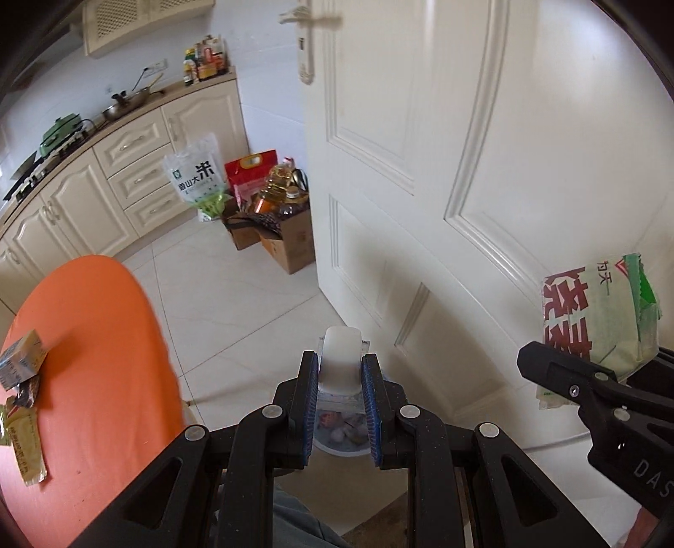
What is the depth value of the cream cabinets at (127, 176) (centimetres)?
about 92 cm
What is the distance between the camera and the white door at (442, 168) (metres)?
about 0.31 m
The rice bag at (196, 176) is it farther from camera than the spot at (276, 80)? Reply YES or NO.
YES
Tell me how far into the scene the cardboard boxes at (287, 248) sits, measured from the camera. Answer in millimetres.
about 1009 mm
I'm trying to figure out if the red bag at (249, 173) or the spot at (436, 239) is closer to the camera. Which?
the spot at (436, 239)
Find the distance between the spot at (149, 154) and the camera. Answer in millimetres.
about 934 mm
